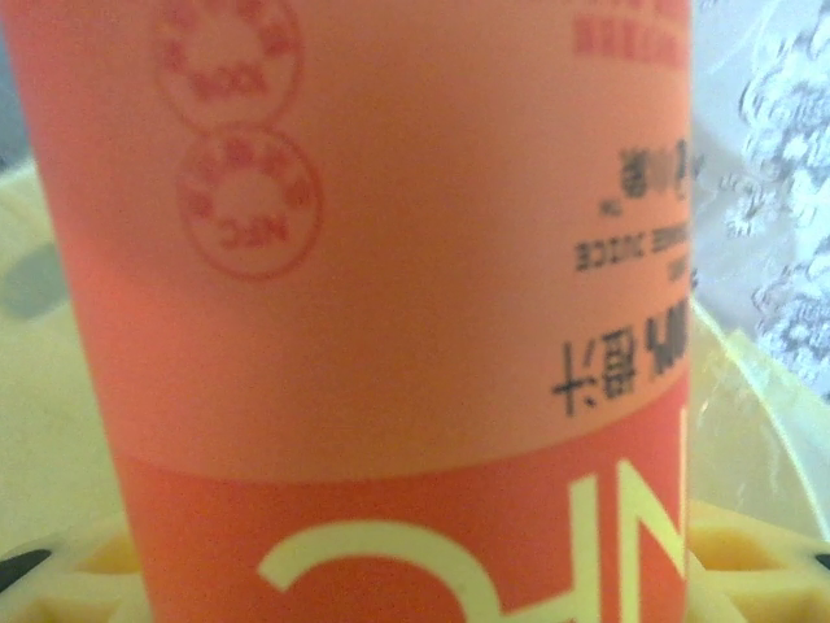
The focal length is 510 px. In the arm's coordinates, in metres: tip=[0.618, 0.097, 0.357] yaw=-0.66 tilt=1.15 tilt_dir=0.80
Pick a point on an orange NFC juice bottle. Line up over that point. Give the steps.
Orange NFC juice bottle: at (378, 299)
Where the gripper would land: (428, 503)
Gap right in the image: about -0.020 m
Gap up in the image: about -0.003 m
Image right, in the arm's axes = (cos(yaw), sin(yaw)) = (cos(-0.66), sin(-0.66)) = (0.790, -0.613)
Image up, in the arm's axes = (-sin(yaw), cos(yaw)) = (0.613, 0.790)
Move = gap right * image right + gap up * image up = -0.020 * (0.790, -0.613) + (-0.003) * (0.613, 0.790) = (-0.018, 0.010) m
Goal = tip + move = (0.618, 0.097) + (-0.018, 0.010) = (0.600, 0.107) m
Length of the move = sqrt((-0.018)^2 + 0.010^2) = 0.021 m
Lined up to begin with (within 0.02 m)? 0.021 >= 0.02, so no
